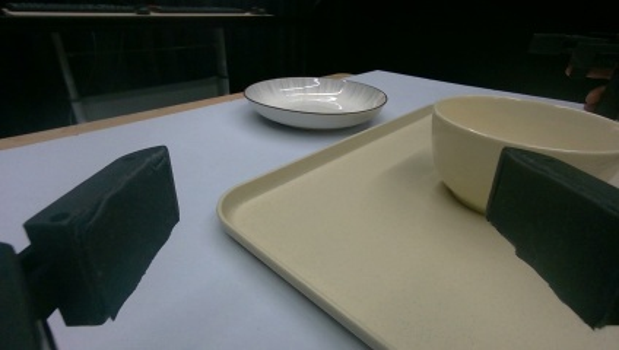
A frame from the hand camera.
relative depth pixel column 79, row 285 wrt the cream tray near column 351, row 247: -14 cm
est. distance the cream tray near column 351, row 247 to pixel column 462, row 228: 8 cm
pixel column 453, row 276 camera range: 18 cm
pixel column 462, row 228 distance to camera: 21 cm
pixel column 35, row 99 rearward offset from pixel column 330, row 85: 91 cm
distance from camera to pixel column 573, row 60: 35 cm
